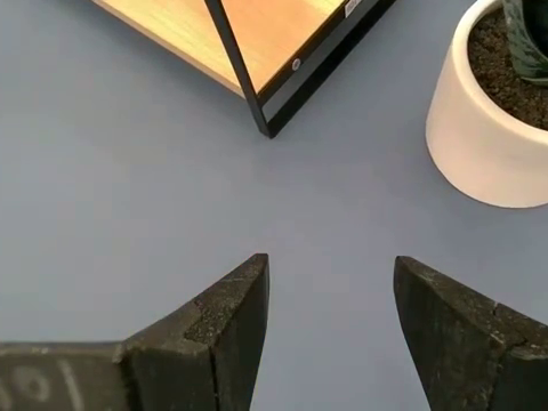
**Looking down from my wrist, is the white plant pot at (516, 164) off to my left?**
no

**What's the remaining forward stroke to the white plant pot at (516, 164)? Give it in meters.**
0.077 m

